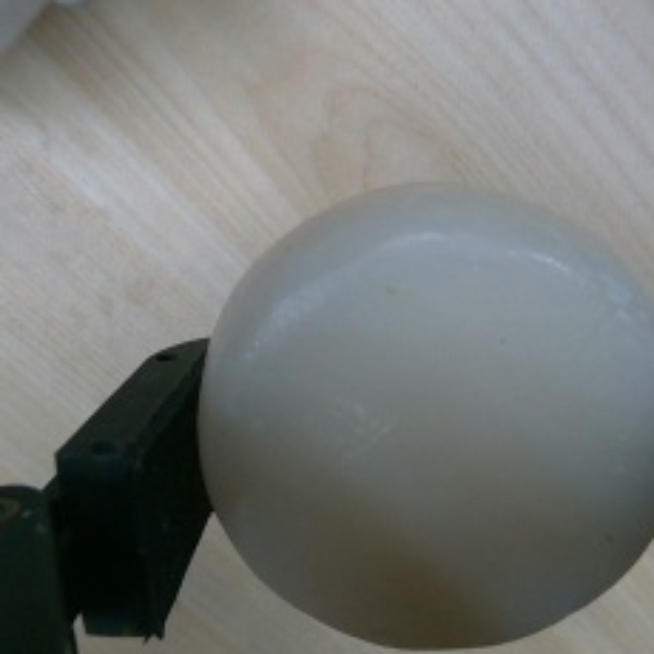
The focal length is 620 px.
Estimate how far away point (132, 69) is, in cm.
15.9
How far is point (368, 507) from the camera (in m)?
0.078
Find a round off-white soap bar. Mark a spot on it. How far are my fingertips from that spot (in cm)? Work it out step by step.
Where the fingertips would meet: at (422, 388), depth ≈ 11.2 cm
Round off-white soap bar: at (445, 408), depth ≈ 7.4 cm
Ahead = object depth - fingertip depth = 7.4 - 11.2 = -3.8 cm
Right of the fingertips ≈ 0.0 cm
Down from the fingertips ≈ 0.0 cm
Distance = √(ahead² + right² + down²) = √((-3.8)² + 0.0² + 0.0²) = 3.8 cm
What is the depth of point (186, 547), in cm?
8.1
